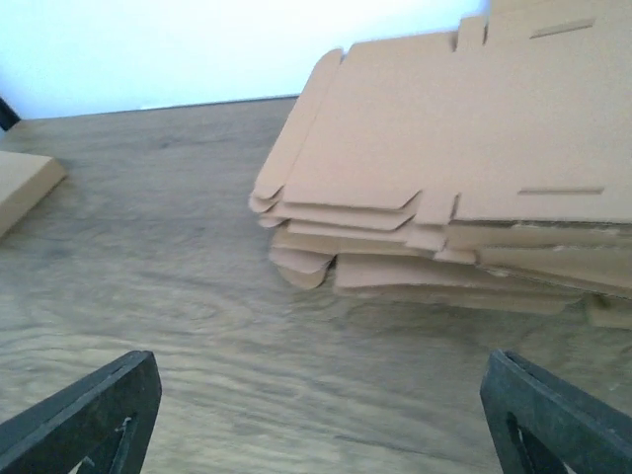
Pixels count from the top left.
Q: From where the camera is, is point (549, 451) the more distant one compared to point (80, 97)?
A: no
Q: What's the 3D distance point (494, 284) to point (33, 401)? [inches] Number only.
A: 14.4
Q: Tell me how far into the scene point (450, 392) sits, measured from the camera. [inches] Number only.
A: 9.6
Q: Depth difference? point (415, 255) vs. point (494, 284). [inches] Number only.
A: 2.2
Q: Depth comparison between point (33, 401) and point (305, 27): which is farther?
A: point (305, 27)
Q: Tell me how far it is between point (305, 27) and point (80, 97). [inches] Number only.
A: 17.0
